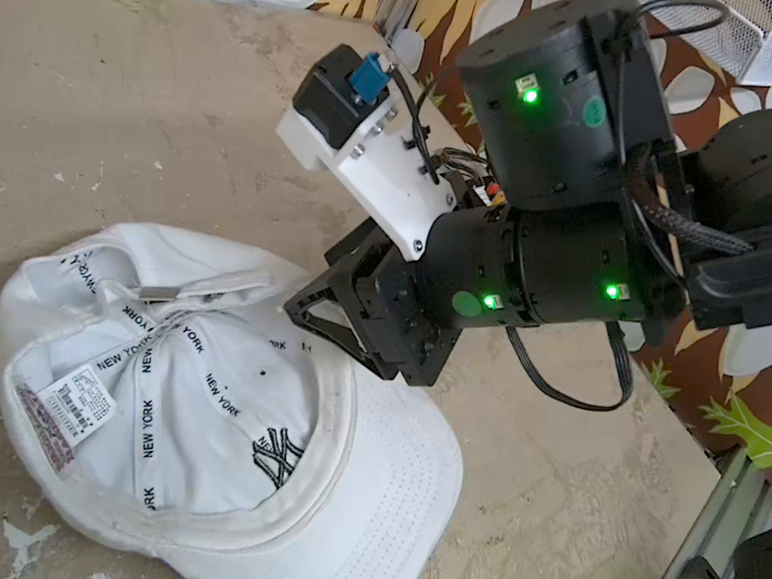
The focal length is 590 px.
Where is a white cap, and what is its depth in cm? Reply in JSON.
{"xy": [208, 440], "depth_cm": 35.0}
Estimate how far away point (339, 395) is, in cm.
38.3
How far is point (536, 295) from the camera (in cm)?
25.8
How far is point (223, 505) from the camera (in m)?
0.333
